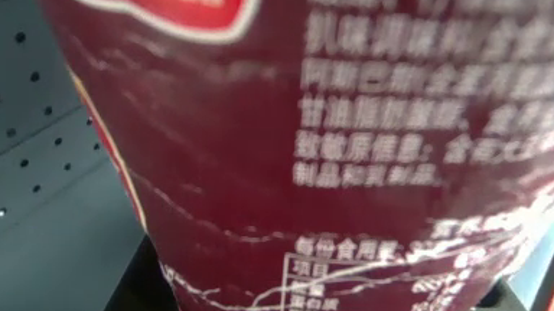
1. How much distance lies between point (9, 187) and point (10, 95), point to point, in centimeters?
It comes to 5.9 cm.
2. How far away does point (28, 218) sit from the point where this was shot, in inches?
Maybe 11.5 in.
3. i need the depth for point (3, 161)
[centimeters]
Around 26.3 cm.
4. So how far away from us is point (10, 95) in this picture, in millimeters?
250 mm from the camera.
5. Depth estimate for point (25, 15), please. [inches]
Roughly 9.3 in.
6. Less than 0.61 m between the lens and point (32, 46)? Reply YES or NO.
YES
